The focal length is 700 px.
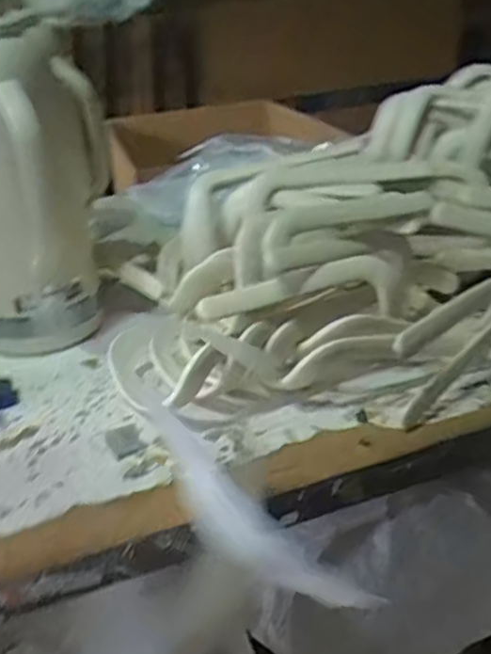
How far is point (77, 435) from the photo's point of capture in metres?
0.656

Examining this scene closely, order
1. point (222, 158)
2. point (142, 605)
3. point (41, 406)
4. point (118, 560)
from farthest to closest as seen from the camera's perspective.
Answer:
point (222, 158), point (142, 605), point (41, 406), point (118, 560)

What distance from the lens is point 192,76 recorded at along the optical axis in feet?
7.304

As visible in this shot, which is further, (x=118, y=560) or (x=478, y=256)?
(x=478, y=256)

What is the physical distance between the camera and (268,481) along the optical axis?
0.579 m

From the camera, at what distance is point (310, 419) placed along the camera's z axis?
2.142 ft

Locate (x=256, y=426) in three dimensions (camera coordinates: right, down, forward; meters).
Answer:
(0.010, 0.093, 0.647)

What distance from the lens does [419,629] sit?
848mm

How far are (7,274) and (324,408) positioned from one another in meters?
0.375

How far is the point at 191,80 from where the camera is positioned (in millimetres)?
2256

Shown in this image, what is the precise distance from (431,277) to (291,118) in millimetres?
1217

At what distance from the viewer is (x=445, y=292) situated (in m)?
0.784

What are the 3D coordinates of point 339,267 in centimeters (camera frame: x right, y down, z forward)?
(8.5, -5.4, 64.6)

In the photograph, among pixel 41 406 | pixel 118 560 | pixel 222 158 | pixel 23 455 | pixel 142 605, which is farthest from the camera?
pixel 222 158

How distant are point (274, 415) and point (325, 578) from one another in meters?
0.275

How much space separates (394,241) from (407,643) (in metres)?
0.479

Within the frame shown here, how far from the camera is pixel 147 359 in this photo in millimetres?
731

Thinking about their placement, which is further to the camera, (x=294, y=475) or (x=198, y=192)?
(x=198, y=192)

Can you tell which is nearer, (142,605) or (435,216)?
(435,216)

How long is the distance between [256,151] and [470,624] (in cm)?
88.5

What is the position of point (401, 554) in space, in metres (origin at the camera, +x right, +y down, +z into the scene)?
(0.191, 0.281, 0.865)

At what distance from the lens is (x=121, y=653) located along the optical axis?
99.2 cm

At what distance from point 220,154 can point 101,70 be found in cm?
111.4
